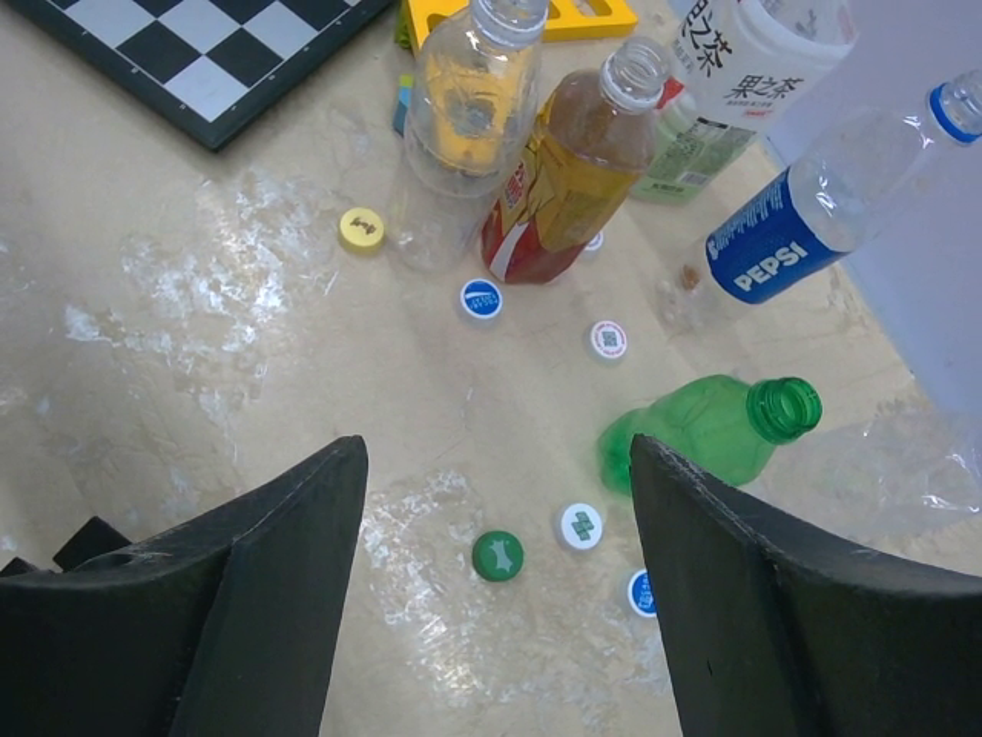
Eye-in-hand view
in the photo, does the green cap seen at x=499, y=556 have to go down or up to get to the yellow cap seen at x=362, y=231?
Answer: Up.
In this photo, with respect to the yellow cap seen at x=362, y=231, does the green bottle appear left or right?
Answer: Right.
With the green bottle as the reference, is the green cap seen at x=499, y=556 to its left or right in the image?
Answer: Left.
Does the yellow cap seen at x=362, y=231 come in narrower than 1.1 cm? Reply YES or NO.
Answer: NO.
